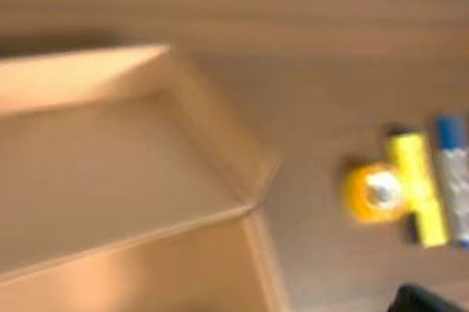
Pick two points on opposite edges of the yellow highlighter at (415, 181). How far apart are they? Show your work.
Actual size ≈ 11.8 cm
Edges: (403, 129), (431, 246)
Size in pixels = sqrt((431 - 403)^2 + (246 - 129)^2) = 120 px
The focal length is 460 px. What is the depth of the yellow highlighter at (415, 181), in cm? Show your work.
Depth = focal length * actual size / size in pixels = 460 * 11.8 / 120 = 45.2 cm
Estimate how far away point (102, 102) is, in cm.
35.2
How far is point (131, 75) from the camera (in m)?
0.35
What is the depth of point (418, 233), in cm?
45.3
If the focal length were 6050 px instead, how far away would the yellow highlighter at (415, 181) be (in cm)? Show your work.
Depth = focal length * actual size / size in pixels = 6050 * 11.8 / 120 = 594.9 cm
